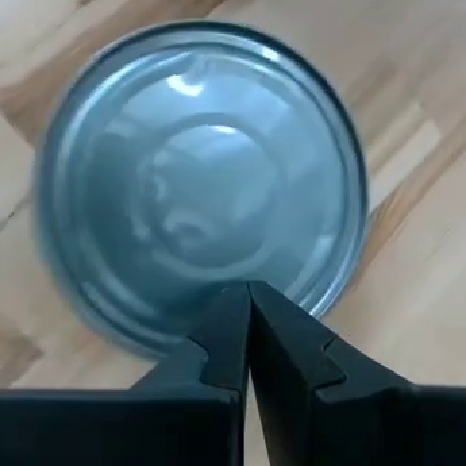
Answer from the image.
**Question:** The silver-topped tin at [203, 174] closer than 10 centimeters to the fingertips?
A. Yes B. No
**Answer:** A

